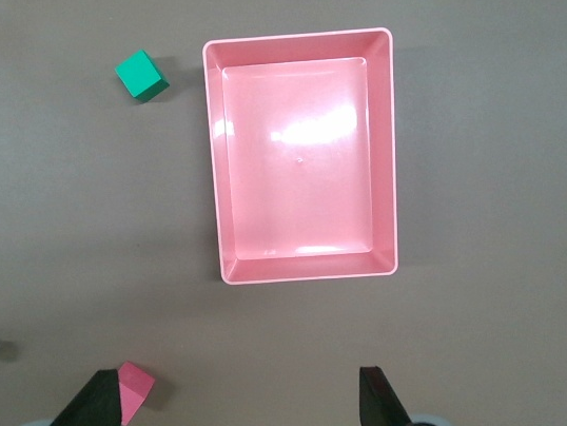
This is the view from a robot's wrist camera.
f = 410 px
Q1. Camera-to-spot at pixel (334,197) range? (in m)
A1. 0.640

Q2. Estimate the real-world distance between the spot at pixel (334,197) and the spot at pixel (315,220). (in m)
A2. 0.047

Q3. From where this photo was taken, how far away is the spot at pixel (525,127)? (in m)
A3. 0.628

